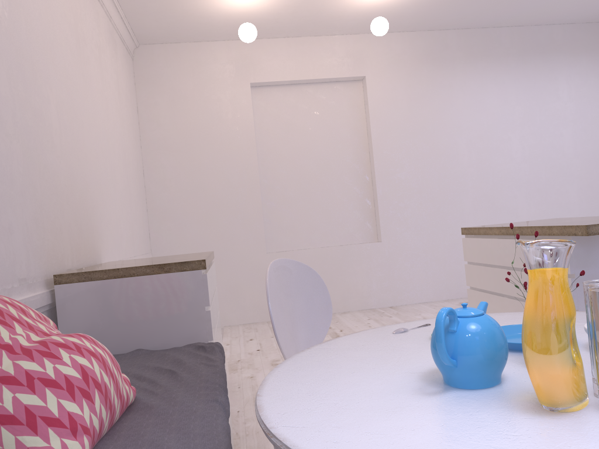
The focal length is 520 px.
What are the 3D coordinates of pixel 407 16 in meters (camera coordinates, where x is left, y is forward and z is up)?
(-1.08, 5.18, 2.08)

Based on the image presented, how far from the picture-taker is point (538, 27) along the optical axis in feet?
19.0

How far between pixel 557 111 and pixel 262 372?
14.8 feet

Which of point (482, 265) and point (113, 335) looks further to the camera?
point (482, 265)

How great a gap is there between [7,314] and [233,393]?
2079mm

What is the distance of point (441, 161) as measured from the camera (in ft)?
18.5

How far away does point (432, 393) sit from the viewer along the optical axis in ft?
3.04

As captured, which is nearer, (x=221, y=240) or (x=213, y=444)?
(x=213, y=444)

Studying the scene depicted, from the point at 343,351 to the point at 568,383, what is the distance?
1.96 ft

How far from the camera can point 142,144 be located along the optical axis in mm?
5227

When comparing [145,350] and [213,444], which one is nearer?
[213,444]

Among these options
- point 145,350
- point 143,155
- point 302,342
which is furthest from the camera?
point 143,155

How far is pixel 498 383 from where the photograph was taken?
94cm

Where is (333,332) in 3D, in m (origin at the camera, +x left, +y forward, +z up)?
(-0.30, 4.50, -0.94)

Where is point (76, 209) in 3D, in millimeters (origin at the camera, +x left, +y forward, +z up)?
(1216, 2826, 84)

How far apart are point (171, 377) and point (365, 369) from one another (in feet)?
2.90

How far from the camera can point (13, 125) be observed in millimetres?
2086

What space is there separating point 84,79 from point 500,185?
14.3ft

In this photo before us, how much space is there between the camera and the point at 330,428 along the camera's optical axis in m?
0.82

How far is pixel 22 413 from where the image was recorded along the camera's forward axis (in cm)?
101

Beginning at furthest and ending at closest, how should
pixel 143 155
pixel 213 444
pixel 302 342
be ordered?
pixel 143 155, pixel 302 342, pixel 213 444

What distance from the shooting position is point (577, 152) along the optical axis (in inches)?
230

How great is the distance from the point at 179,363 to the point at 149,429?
620mm
